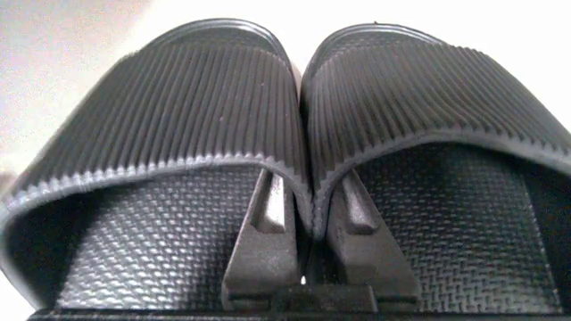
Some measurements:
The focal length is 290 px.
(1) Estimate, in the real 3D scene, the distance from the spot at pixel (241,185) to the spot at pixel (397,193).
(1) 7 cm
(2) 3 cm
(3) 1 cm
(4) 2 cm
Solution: 1
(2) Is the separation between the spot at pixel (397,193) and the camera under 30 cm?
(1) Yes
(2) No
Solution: 1
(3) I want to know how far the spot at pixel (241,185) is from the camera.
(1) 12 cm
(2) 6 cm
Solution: 1
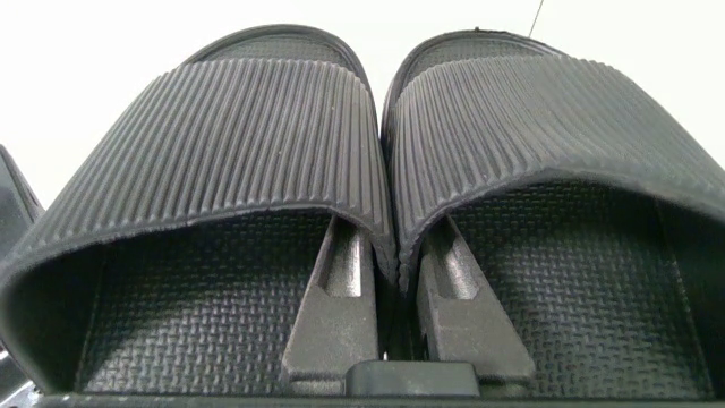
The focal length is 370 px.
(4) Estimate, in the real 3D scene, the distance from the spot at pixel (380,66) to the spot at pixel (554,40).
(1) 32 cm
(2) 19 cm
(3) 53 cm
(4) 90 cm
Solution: 2
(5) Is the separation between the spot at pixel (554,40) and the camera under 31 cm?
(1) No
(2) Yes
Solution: 1
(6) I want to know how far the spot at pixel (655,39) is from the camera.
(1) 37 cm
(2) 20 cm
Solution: 1
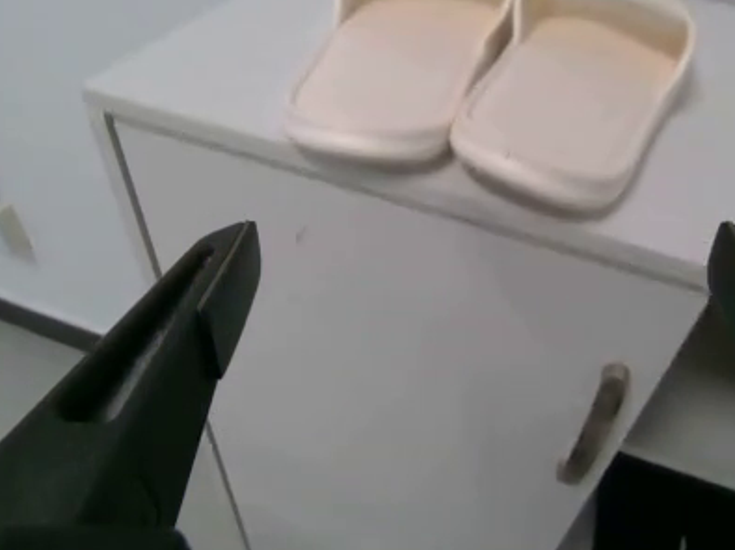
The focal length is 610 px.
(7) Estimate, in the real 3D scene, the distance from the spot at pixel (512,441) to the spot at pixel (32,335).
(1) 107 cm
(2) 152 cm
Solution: 1
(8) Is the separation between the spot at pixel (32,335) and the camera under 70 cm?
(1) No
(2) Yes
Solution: 1
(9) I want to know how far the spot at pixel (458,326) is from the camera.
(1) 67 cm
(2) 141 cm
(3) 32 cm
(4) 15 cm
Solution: 3
